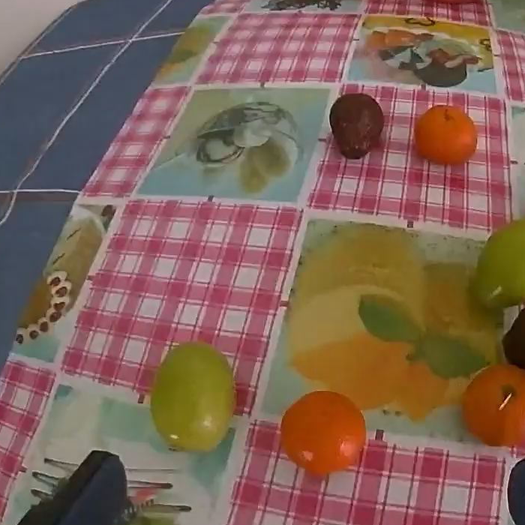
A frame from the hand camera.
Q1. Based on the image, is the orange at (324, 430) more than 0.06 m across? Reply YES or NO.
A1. NO

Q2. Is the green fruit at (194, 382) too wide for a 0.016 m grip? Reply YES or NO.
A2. YES

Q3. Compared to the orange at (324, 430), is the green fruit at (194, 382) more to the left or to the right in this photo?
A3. left

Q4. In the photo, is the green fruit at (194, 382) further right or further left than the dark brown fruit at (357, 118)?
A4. left

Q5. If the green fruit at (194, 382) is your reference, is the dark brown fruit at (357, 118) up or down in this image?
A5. up

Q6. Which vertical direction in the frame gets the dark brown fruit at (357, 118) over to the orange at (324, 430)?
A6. down

